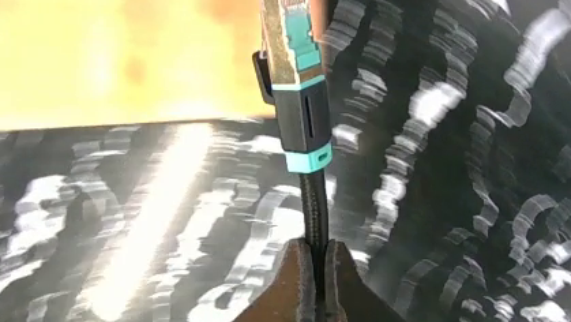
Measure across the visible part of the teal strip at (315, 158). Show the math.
True span ~ 1.1 cm
Edges: (286, 165), (331, 155)
Span in the image = sqrt((331 - 286)**2 + (165 - 155)**2) = 46 px
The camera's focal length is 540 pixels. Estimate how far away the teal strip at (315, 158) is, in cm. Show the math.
Depth = focal length * true span / span in the image = 540 * 1.1 / 46 = 12.9 cm
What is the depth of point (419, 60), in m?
0.313
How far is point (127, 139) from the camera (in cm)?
33.2
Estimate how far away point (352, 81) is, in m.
0.317
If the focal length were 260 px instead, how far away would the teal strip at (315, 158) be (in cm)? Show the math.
Depth = focal length * true span / span in the image = 260 * 1.1 / 46 = 6.2 cm
